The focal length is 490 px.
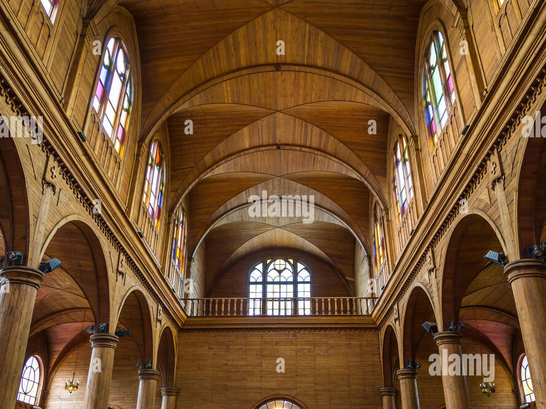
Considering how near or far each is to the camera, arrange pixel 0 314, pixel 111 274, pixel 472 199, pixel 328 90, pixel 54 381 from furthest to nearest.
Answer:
pixel 54 381
pixel 328 90
pixel 111 274
pixel 472 199
pixel 0 314

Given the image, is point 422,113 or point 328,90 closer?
point 422,113

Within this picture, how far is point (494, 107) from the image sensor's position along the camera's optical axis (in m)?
8.05

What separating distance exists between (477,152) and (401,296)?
6980 mm

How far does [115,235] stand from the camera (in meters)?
11.6

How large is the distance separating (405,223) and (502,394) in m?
9.44

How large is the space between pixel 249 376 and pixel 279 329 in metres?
2.10

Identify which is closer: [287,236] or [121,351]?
[121,351]

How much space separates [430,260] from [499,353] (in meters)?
10.3

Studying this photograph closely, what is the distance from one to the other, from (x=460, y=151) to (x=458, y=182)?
0.63 m

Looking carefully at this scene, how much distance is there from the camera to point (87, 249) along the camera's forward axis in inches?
431

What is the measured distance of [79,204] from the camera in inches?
381

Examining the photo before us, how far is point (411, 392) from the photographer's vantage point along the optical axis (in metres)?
14.5

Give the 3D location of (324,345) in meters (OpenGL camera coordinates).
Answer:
(1.97, -5.40, -18.52)

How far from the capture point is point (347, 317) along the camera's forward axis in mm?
18805

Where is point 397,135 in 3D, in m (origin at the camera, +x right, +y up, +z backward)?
(4.08, 2.26, -16.30)

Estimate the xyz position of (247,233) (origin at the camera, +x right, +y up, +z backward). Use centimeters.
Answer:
(-122, -143, -2395)

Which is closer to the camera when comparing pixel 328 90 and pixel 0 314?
pixel 0 314

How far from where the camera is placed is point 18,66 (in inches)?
291

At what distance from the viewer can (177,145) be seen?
59.0 feet

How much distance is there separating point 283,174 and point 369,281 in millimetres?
5682

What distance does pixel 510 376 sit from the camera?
18.9 metres

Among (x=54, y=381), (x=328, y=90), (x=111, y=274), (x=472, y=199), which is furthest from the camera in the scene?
(x=54, y=381)
